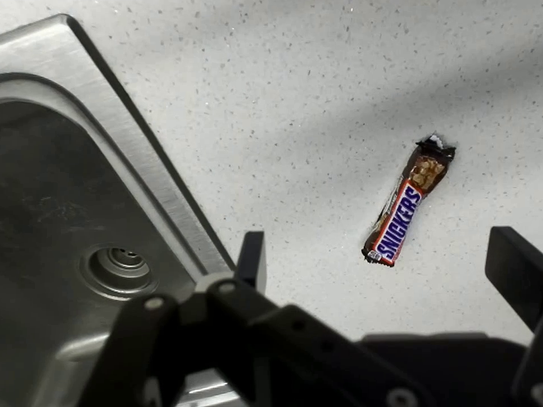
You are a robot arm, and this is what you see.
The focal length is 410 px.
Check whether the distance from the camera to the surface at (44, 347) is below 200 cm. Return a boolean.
True

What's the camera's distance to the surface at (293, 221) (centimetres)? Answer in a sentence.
From the viewpoint of this photo, the surface at (293, 221) is 38 cm away.

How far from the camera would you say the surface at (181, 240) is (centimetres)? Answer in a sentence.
Along the camera's viewing axis, the surface at (181, 240) is 40 cm out.

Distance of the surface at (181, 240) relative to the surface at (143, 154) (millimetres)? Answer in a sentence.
The surface at (181, 240) lies at a distance from the surface at (143, 154) of about 96 mm.

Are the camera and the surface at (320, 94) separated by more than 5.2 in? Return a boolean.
True

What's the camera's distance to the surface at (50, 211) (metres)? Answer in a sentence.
Along the camera's viewing axis, the surface at (50, 211) is 0.55 m out.

